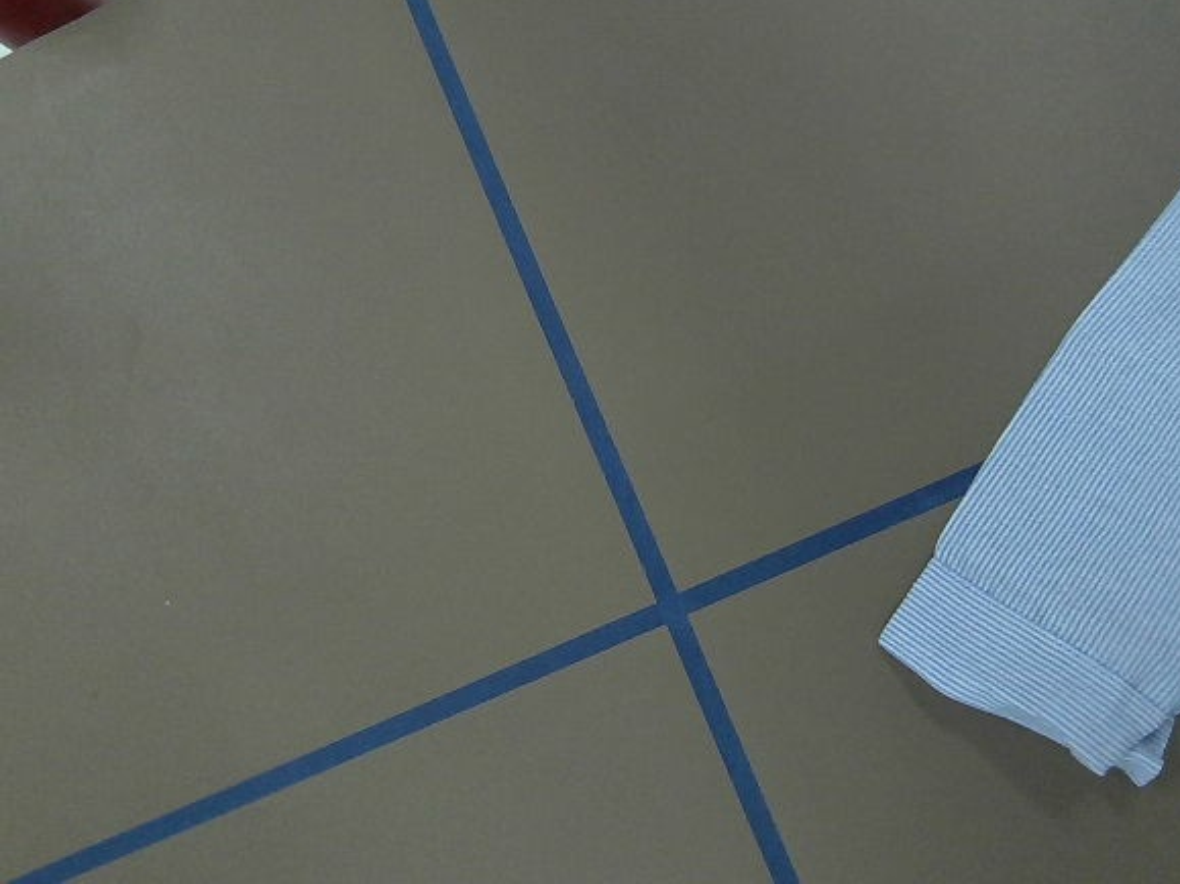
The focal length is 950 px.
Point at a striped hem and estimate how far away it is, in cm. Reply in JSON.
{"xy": [993, 660], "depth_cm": 38.2}
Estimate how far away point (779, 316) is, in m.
0.43
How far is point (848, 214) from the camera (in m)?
0.43
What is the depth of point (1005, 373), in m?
0.41
